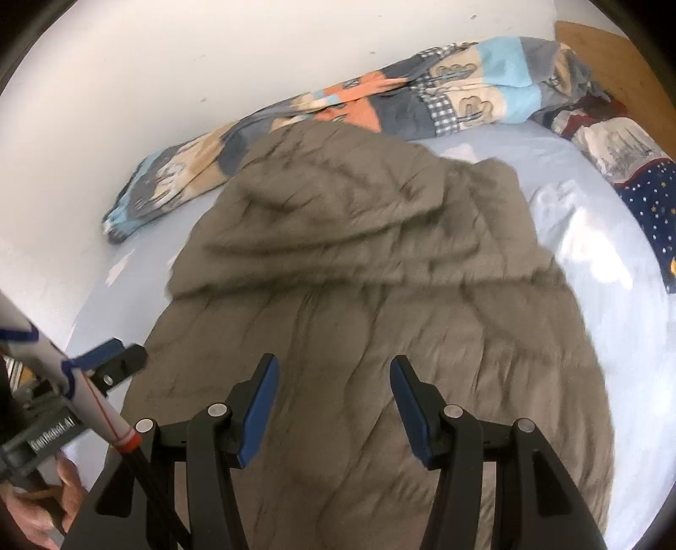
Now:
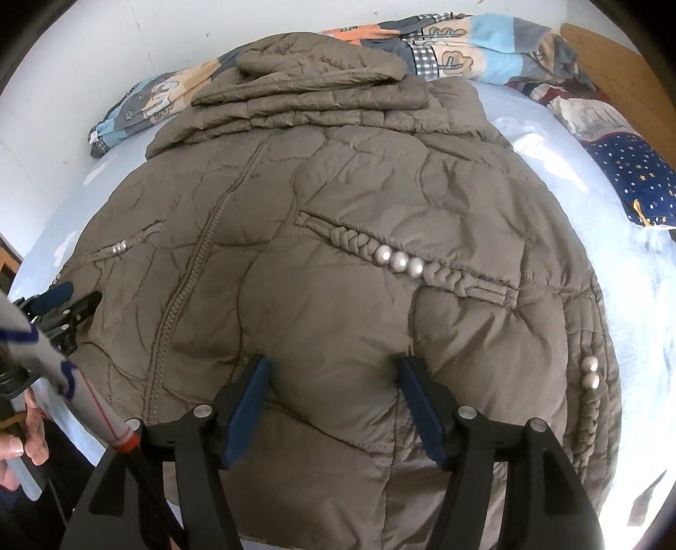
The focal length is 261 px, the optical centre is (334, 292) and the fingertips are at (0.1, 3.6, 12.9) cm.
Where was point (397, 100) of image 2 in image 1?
[445, 253]
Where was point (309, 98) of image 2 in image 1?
[341, 258]
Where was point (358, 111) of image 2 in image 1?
[399, 266]
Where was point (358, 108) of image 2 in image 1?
[400, 263]
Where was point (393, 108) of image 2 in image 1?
[439, 259]
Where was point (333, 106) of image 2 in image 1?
[371, 267]
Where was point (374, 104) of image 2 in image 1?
[419, 261]
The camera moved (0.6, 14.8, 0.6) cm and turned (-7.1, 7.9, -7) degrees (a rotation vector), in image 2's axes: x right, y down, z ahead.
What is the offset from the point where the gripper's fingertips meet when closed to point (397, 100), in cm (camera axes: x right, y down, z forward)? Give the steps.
In image 1: (445, 253)
Lens distortion: too large to triangulate
Estimated depth: about 21.4 cm
Right of the camera: about 6.7 cm
Down from the camera: about -20.1 cm
Offset = (right, down, depth) - fingertips = (6.7, -20.1, 21.4) - (0.1, 3.6, 12.9) = (6.6, -23.7, 8.5) cm
If I closed now, would that point be between the fingertips? no
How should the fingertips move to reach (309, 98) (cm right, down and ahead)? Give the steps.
In image 1: (341, 258)
Lens distortion: too large to triangulate
Estimated depth: about 22.6 cm
Right of the camera: about -2.7 cm
Down from the camera: about -21.1 cm
Offset = (right, down, depth) - fingertips = (-2.7, -21.1, 22.6) - (0.1, 3.6, 12.9) = (-2.8, -24.7, 9.7) cm
If I closed now, would that point be between the fingertips? no
